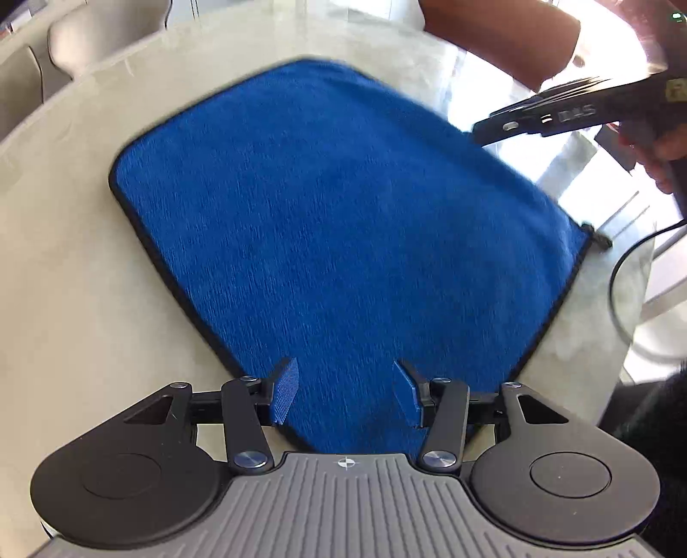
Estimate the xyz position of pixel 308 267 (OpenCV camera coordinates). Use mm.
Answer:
(-23, -13, 205)

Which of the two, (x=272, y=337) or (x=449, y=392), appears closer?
(x=449, y=392)

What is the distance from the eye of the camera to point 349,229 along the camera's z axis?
0.219m

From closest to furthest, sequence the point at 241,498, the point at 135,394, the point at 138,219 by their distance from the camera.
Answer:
the point at 241,498 < the point at 135,394 < the point at 138,219

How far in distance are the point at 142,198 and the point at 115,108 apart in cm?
22.0

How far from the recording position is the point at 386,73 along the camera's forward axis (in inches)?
12.86

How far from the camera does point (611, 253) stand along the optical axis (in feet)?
0.782

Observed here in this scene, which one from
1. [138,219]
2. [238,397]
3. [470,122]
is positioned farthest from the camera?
[470,122]

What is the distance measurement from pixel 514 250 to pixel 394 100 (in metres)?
0.197

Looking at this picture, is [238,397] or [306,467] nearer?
[306,467]

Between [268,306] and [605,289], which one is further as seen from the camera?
[605,289]

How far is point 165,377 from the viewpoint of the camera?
0.170 meters

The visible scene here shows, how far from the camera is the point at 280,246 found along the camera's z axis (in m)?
0.210

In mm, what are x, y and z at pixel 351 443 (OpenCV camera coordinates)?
(4, 87, 163)

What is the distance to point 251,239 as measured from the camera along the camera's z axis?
0.694ft

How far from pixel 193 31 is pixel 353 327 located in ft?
2.004

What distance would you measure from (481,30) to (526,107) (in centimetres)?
74.1

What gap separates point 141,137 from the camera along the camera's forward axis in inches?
9.97

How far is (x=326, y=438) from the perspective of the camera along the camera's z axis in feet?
0.536

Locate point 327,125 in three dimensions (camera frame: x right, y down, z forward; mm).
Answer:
(-15, -147, 265)

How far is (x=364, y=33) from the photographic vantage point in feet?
1.269

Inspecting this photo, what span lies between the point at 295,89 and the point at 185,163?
143mm

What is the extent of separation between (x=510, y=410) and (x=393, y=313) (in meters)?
0.126
